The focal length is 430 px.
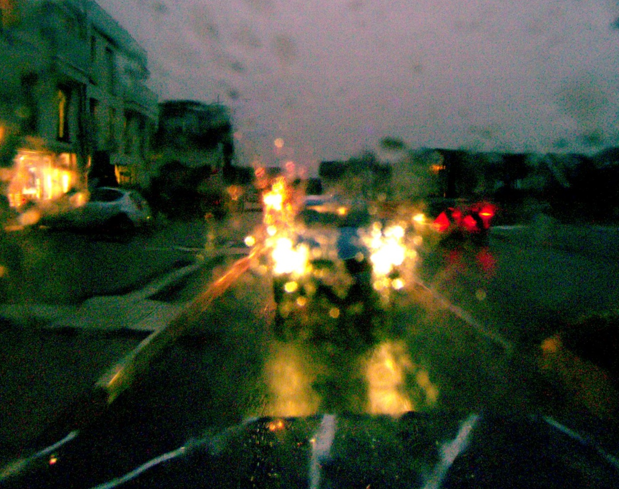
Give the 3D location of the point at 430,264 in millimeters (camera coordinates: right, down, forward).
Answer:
(3039, 472, 10672)

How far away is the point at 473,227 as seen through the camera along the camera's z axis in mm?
12577

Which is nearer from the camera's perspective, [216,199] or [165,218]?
[165,218]

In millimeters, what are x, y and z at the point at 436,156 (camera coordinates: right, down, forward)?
(20908, -14440, 68038)

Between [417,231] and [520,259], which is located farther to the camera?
[417,231]

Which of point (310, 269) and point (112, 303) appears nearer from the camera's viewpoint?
point (310, 269)

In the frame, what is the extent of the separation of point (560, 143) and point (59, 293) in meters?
19.9

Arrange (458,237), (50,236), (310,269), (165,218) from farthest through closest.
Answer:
(165,218) → (50,236) → (458,237) → (310,269)

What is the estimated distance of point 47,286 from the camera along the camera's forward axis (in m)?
7.37

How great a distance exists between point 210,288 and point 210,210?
17.0 metres

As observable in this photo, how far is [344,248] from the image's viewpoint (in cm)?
599

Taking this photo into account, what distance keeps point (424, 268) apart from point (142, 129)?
80.4 ft

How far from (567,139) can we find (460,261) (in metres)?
12.0

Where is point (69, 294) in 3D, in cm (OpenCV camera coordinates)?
(-362, 72, 680)

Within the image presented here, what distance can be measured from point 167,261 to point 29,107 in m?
11.5

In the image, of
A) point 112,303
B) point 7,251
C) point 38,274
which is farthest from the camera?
point 7,251

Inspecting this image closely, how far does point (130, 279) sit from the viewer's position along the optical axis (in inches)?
317

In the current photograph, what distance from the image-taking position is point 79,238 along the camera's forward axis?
45.4 ft

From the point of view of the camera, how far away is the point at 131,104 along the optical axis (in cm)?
2498

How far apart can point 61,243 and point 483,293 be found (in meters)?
11.1

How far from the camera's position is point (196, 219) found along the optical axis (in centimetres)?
2307

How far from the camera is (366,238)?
6.77 m

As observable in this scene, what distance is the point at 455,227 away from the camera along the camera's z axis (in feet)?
42.1
